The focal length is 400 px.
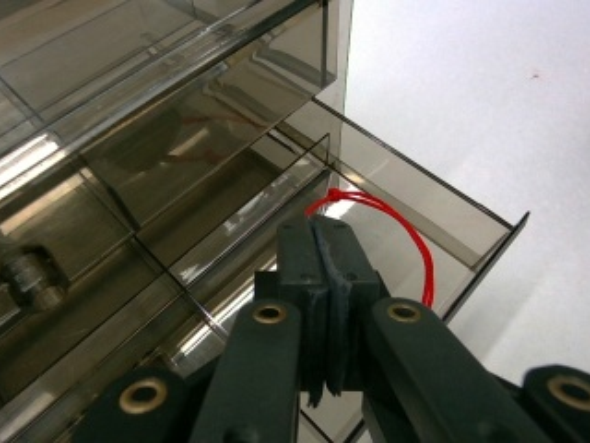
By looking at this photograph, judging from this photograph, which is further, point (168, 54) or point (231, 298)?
point (231, 298)

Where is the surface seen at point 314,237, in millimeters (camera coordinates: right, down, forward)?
(5, 4, 103)

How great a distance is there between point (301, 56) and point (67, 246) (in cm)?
7.6

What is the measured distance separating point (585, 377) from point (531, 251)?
13.2 centimetres

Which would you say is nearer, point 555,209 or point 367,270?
point 367,270

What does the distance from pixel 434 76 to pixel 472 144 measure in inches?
2.28

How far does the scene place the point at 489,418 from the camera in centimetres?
5.0

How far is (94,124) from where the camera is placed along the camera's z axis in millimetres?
76

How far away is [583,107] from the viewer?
0.732 ft

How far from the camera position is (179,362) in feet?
0.505

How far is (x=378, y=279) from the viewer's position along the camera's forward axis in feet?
0.266

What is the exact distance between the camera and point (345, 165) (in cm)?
14.9

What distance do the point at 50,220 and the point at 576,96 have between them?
0.865 feet

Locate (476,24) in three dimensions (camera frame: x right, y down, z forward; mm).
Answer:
(121, -132, 272)

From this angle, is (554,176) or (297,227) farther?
(554,176)

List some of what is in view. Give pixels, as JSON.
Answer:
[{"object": "cord", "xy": [421, 250]}]

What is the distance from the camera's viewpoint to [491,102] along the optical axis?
0.229m

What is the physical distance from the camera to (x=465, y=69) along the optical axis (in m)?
0.247
